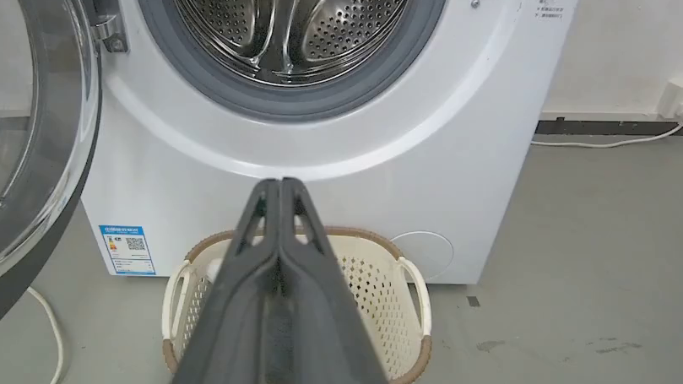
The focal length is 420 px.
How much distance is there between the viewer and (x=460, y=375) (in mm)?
607

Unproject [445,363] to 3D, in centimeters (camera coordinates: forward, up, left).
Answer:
(61.9, -24.3, -14.5)

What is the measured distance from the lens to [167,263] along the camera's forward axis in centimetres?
63.3

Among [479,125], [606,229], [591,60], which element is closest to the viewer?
[479,125]

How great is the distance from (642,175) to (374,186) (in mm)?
802

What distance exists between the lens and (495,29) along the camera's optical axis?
0.461m

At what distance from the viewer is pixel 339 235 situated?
59.6 cm

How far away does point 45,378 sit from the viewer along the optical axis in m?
0.534

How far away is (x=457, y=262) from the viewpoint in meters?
0.663

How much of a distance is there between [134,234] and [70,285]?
194mm

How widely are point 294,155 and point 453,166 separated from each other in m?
0.206

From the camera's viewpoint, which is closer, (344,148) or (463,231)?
(344,148)

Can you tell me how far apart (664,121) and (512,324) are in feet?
2.727

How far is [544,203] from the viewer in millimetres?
927

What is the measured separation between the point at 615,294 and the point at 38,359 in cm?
91.3

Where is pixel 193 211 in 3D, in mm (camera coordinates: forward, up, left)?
(571, -29, 211)

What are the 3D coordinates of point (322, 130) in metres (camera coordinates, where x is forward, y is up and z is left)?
(0.526, 0.078, 0.025)

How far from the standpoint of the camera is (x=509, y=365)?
62.4 centimetres

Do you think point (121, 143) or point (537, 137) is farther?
point (537, 137)

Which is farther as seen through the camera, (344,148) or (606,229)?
(606,229)

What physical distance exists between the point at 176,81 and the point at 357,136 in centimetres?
23.6

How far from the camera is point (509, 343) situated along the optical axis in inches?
25.71

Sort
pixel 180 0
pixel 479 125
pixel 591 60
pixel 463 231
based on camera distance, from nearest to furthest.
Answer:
pixel 180 0 → pixel 479 125 → pixel 463 231 → pixel 591 60
